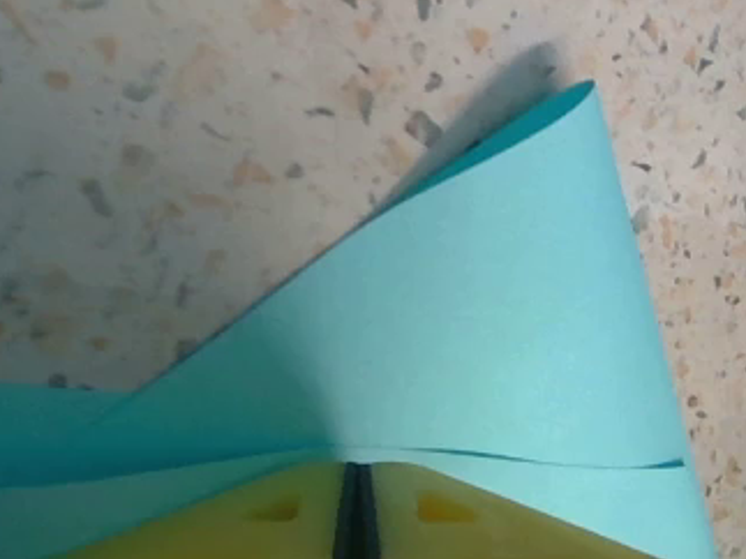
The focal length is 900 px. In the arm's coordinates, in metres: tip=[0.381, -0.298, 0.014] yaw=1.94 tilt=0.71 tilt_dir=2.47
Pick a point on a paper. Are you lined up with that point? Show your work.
Paper: pixel (474, 336)
Going straight down, the gripper lands at: (339, 493)
Error right in the picture ≈ 0.016 m
Error up in the picture ≈ 0.014 m
Picture right, in the arm's axes = (cos(yaw), sin(yaw)) = (cos(1.94), sin(1.94)) = (-0.361, 0.933)
Picture up, in the arm's axes = (-sin(yaw), cos(yaw)) = (-0.933, -0.361)
Move = error right * picture right + error up * picture up = 0.016 * (-0.361, 0.933) + 0.014 * (-0.933, -0.361) = (-0.019, 0.010) m
Goal = tip + move = (0.381, -0.298) + (-0.019, 0.010) = (0.362, -0.288) m
Distance to move = sqrt((-0.019)^2 + 0.010^2) = 0.021 m
Lined up (within 0.02 m)? 0.021 >= 0.02, so no
